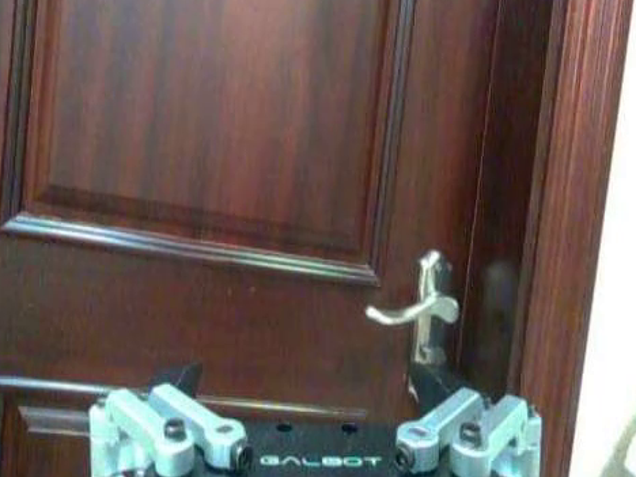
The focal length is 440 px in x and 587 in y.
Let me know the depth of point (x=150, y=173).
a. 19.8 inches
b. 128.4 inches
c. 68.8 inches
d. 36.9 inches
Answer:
a
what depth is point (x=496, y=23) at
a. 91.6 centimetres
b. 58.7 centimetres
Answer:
b
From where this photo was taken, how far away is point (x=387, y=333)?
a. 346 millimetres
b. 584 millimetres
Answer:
b
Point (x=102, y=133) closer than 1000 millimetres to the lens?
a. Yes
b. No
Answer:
a
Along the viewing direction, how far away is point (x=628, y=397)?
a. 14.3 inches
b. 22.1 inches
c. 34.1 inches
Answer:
b
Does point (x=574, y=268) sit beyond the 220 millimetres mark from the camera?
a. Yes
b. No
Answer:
a
